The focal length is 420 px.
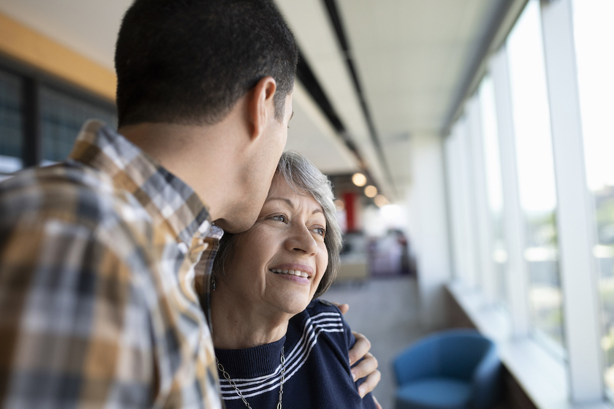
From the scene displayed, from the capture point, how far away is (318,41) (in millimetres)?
3984

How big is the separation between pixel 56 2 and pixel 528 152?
12.8 ft

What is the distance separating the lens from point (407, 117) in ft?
23.0

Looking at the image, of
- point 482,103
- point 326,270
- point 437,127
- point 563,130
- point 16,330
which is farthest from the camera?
point 437,127

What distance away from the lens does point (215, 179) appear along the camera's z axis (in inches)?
30.6

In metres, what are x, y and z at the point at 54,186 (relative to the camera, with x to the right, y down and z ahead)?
(-0.31, -0.02, 0.52)

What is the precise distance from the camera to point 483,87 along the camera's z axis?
5102mm

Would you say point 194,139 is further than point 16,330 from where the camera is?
Yes

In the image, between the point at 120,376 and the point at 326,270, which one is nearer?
the point at 120,376

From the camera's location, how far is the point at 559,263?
2.72 metres

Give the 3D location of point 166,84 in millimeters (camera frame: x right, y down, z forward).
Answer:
(-242, -206, 725)

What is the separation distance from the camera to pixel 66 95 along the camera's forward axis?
410 cm

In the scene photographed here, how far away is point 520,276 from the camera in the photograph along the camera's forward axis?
405 cm

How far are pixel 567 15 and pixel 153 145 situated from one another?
292 centimetres

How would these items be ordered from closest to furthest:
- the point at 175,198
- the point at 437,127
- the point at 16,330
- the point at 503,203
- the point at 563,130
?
the point at 16,330
the point at 175,198
the point at 563,130
the point at 503,203
the point at 437,127

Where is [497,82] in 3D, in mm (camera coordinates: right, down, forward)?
(1877, -1203, 4152)

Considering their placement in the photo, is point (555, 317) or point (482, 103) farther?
point (482, 103)

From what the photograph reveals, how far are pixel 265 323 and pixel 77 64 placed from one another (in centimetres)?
386

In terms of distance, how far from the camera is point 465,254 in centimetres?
752

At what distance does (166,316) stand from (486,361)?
335 centimetres

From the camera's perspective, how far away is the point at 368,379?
1.46m

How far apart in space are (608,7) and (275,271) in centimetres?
218

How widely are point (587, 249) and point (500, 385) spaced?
1.53 m
